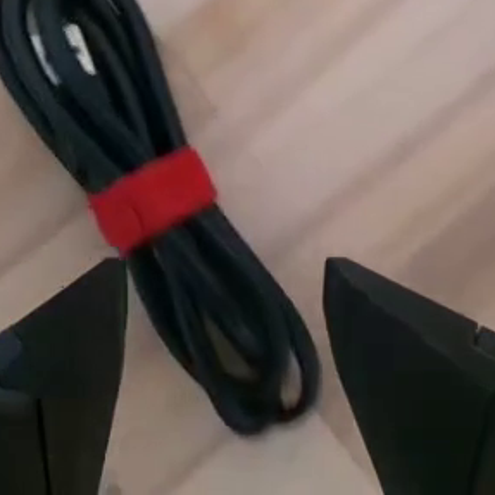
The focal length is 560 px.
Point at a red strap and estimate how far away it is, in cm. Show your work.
Location: (157, 195)
Edges: (100, 229), (205, 167)
Size in the image = √((205 − 100)² + (229 − 167)²) = 122 px
Real size ≈ 2.8 cm
Distance = focal length × real size / size in the image = 560 × 2.8 / 122 = 12.9 cm
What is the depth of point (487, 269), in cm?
15.8
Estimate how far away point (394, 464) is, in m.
0.079
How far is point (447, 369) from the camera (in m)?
0.065
